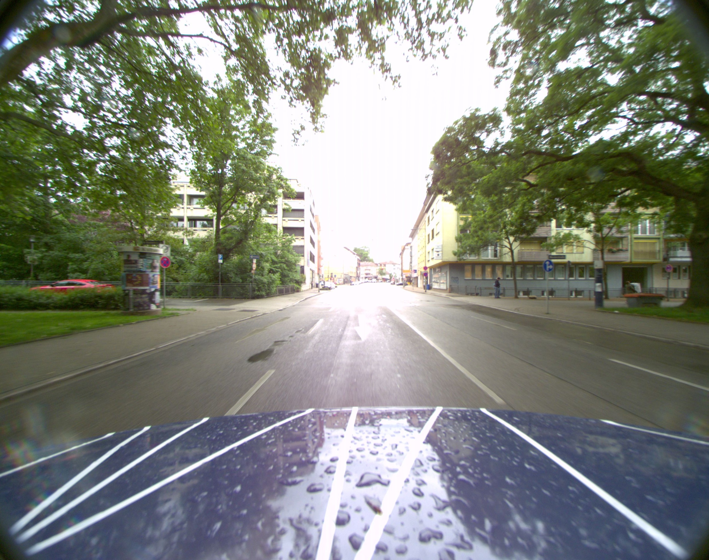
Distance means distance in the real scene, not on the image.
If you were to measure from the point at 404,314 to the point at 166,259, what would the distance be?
40.7ft

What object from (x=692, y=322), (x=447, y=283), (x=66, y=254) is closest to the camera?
(x=692, y=322)

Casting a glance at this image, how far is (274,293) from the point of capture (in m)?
22.8

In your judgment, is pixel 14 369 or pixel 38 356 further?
pixel 38 356

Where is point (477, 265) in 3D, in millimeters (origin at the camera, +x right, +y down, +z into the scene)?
(15007, -2062, 30649)

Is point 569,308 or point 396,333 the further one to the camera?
point 569,308

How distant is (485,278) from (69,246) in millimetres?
40933

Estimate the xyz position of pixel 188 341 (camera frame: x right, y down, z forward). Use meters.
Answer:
(-4.79, 1.68, 7.10)

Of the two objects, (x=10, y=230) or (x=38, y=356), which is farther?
(x=10, y=230)

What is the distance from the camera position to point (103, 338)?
7.02 metres

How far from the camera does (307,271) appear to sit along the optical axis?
42117 mm

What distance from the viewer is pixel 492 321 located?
10.2 metres

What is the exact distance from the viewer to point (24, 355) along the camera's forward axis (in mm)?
5471

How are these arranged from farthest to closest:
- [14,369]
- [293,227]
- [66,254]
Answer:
[293,227], [66,254], [14,369]

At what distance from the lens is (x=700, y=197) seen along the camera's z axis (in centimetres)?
1008

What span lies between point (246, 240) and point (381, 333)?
17.8 metres

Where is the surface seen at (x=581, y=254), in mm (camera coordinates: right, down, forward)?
(26905, -3322, 29722)

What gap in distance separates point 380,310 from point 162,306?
11165 millimetres

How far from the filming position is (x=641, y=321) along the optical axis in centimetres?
948

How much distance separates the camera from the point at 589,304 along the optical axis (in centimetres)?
1771

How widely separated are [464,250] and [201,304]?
23285 millimetres

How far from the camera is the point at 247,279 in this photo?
2186cm

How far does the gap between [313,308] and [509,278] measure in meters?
26.4
